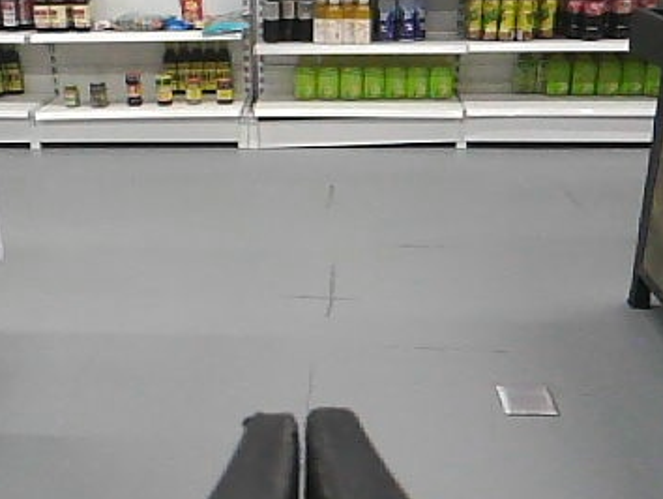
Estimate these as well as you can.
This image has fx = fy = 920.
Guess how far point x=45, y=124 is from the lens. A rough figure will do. Around 395 centimeters.
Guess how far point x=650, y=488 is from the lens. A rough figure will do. Around 174 centimeters.
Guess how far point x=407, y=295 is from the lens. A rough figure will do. Around 254 centimeters.
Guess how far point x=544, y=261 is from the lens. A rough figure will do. Around 278 centimeters.
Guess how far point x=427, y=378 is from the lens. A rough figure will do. Around 212 centimeters.
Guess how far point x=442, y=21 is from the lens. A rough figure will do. Around 415 centimeters.
